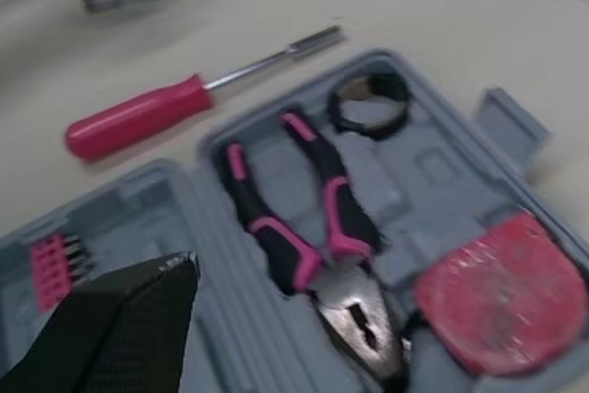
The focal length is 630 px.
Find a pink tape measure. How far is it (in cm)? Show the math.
Location: (499, 299)
Opposite edges: (443, 344), (571, 259)
Span in pixels = sqrt((571 - 443)^2 + (344 - 259)^2) = 154 px
Actual span: about 5.8 cm
Distance = focal length * actual span / span in pixels = 630 * 5.8 / 154 = 23.7 cm
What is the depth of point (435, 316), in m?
0.233
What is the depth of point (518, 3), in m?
0.370
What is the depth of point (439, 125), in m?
0.300
